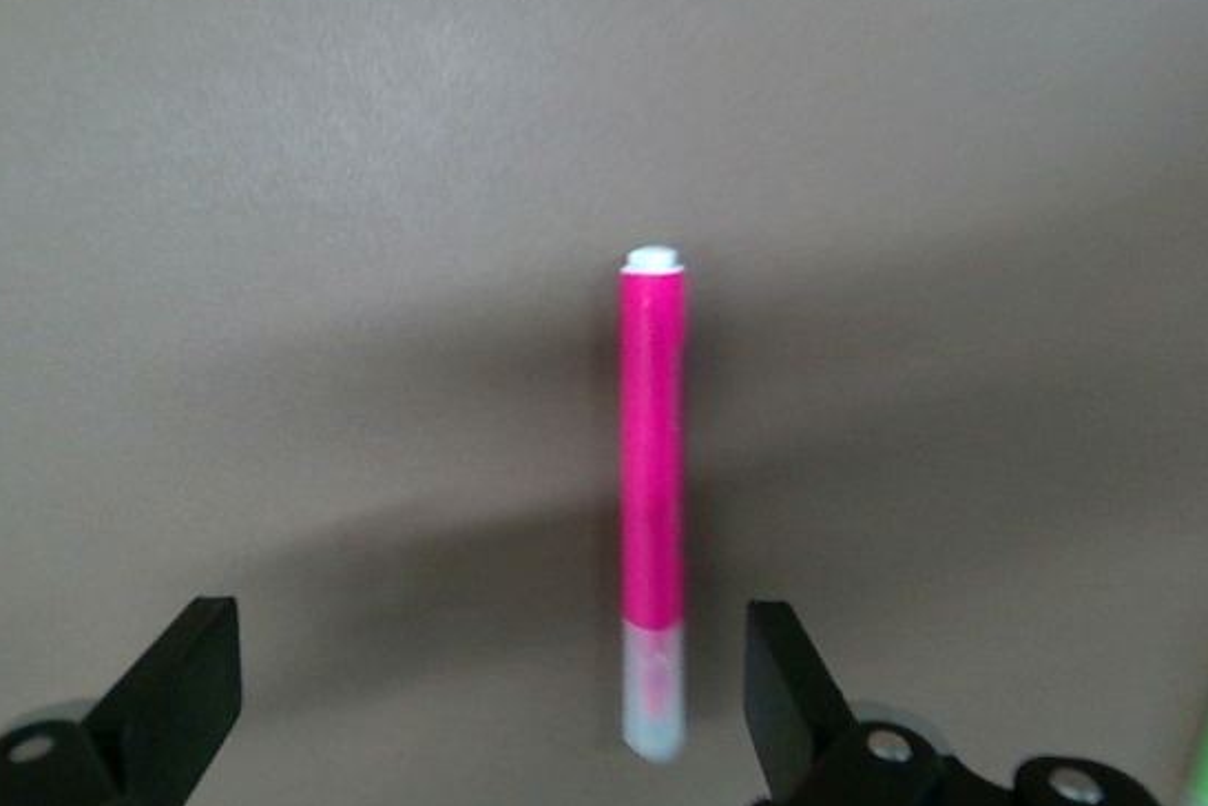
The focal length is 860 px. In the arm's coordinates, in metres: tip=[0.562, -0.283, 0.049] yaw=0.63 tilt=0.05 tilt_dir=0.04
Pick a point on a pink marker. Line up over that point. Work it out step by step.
Pink marker: pixel (653, 486)
Going straight down, the gripper lands at: (499, 513)
Error right in the image ≈ 0.039 m
Error up in the image ≈ 0.009 m
Image right, in the arm's axes = (cos(yaw), sin(yaw)) = (cos(0.63), sin(0.63)) = (0.808, 0.589)
Image up, in the arm's axes = (-sin(yaw), cos(yaw)) = (-0.589, 0.808)
Move = error right × image right + error up × image up = 0.039 × (0.808, 0.589) + 0.009 × (-0.589, 0.808) = (0.026, 0.030) m
New position = tip + move = (0.562, -0.283) + (0.026, 0.030) = (0.588, -0.253) m
Length of the move = √(0.026² + 0.030²) = 0.040 m
Lined up already (within 0.02 m)? 0.040 ≥ 0.02, so no
